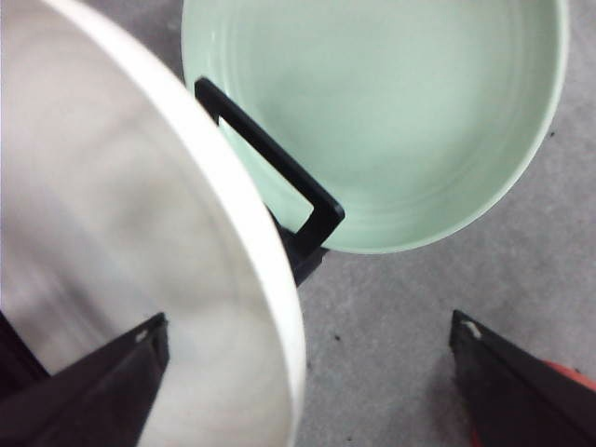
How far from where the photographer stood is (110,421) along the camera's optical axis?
9.4 centimetres

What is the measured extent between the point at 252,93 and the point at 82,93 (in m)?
0.139

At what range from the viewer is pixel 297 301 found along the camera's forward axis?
108mm

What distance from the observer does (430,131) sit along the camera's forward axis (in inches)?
8.88

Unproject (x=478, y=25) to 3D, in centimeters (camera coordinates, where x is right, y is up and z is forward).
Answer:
(7.8, 9.1, 19.7)

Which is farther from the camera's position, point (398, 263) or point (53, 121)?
point (398, 263)

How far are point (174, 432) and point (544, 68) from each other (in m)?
0.220

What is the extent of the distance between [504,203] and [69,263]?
0.965 feet

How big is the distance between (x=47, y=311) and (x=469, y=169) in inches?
8.58

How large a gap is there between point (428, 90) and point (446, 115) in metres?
0.016

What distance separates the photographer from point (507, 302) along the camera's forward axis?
301 mm

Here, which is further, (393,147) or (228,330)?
(393,147)

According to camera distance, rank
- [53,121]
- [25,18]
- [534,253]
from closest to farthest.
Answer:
[25,18]
[53,121]
[534,253]

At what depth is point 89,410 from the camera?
0.086 meters

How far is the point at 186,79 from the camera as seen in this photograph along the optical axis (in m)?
0.256

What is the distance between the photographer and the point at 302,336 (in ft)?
0.362

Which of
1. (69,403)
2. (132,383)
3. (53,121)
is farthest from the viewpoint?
(53,121)

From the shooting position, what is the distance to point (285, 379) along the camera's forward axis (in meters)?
0.113

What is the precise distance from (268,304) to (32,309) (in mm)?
163

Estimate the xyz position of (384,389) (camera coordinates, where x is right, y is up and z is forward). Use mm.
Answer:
(47, -105, 267)

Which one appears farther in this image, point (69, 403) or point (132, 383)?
point (132, 383)

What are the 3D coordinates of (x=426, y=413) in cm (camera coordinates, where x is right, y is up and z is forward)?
(7.3, -12.0, 26.6)

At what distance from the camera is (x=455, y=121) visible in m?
0.216
